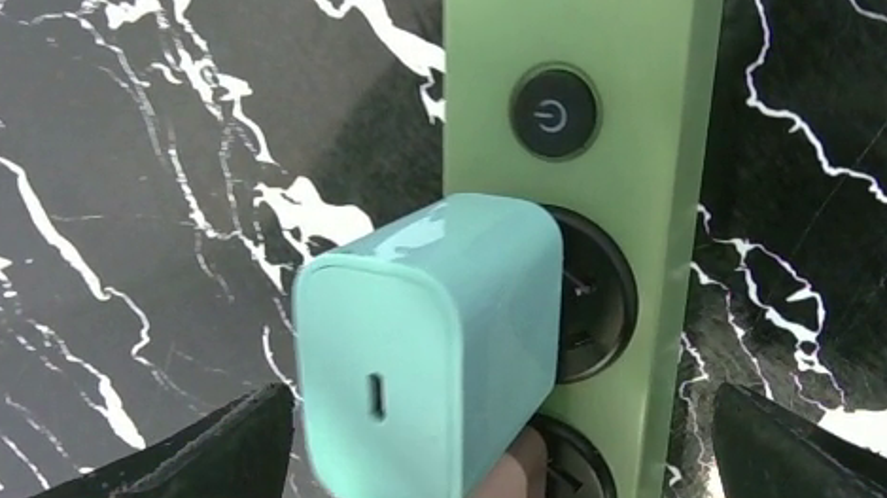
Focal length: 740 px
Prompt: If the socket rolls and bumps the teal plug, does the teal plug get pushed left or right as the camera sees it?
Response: left

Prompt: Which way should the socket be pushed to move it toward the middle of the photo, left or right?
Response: left

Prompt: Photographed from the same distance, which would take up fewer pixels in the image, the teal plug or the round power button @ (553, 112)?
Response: the round power button

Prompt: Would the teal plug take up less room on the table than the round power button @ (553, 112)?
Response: no

